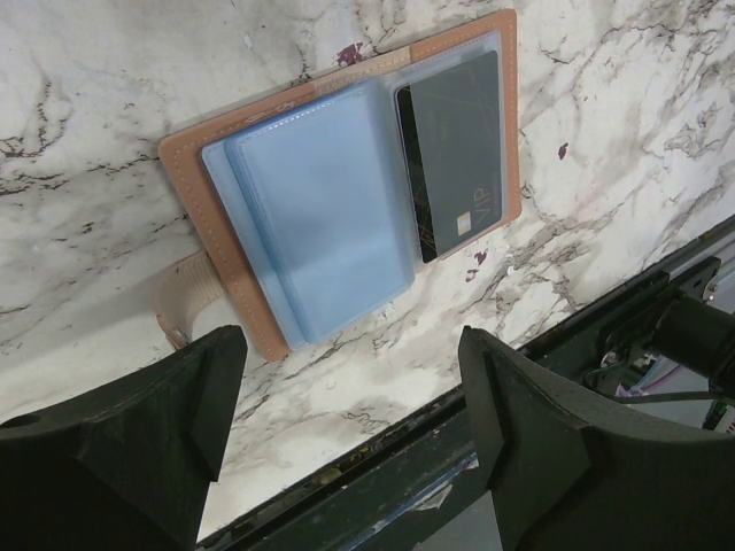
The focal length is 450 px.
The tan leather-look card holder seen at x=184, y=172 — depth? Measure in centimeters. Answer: 14 cm.
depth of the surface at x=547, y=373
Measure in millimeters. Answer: 102 mm.
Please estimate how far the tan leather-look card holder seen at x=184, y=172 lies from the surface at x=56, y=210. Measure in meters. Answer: 0.04 m.
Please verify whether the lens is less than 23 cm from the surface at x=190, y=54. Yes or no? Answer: Yes.
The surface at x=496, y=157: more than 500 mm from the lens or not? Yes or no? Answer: No.
